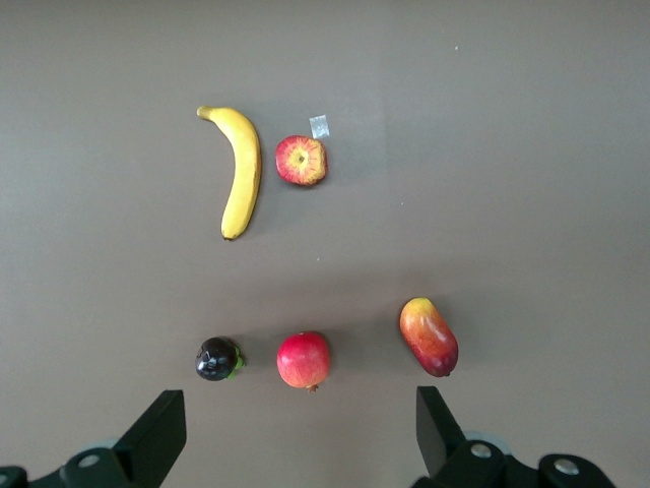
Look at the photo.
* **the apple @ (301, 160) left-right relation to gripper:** Left.
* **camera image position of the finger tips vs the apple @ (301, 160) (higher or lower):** Lower.
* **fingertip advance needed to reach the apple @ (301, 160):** 0.36 m.
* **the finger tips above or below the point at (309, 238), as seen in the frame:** Below.
